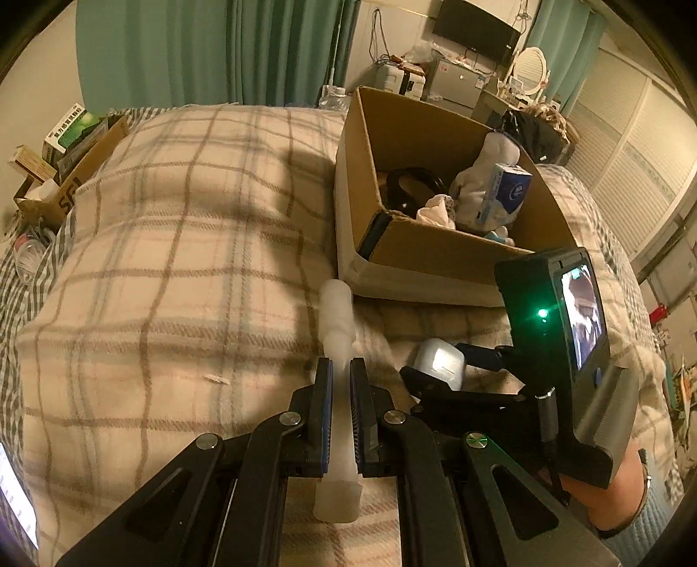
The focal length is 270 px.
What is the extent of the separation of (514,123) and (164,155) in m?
1.530

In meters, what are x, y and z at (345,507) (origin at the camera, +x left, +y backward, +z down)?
(-0.003, -0.091, 0.091)

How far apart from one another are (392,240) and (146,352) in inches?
5.76

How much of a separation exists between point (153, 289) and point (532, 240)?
35.2 centimetres

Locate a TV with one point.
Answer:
[476,29]

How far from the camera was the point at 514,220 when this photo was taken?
243mm

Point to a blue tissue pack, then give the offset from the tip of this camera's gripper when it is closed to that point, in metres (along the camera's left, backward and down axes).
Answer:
[509,187], offset (-0.169, -0.078, -0.145)

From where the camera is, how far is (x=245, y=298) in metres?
0.149

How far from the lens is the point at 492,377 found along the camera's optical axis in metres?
0.217

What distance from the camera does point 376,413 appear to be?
86 millimetres

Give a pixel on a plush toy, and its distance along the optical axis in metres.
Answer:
[478, 184], 0.250 metres

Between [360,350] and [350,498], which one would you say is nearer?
[350,498]

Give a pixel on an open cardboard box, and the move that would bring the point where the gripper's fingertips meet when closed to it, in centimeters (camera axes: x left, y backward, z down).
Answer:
(435,249), offset (-5.8, -2.0, -6.4)

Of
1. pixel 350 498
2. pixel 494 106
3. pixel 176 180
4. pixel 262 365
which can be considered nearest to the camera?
pixel 350 498

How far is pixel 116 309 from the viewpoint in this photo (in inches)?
4.64

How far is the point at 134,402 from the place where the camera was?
0.104m

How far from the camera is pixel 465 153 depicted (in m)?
0.271

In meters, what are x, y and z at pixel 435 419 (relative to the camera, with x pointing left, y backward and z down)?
(-0.056, -0.137, 0.070)

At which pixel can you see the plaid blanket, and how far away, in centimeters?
(174, 261), 15.1 centimeters

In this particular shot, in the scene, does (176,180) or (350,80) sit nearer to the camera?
(176,180)

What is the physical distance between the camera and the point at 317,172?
26.3 cm

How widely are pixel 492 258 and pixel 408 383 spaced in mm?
105
